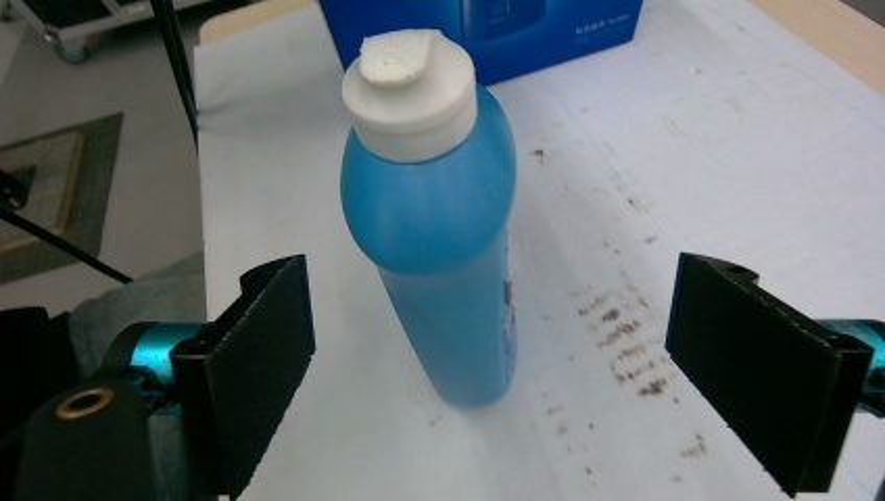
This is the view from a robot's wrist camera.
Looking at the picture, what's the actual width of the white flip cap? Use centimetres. A grasp on the white flip cap requires a jaw opening of about 3.0 centimeters.
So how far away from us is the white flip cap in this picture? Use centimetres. Along the camera's viewing axis, the white flip cap is 9.9 centimeters out.
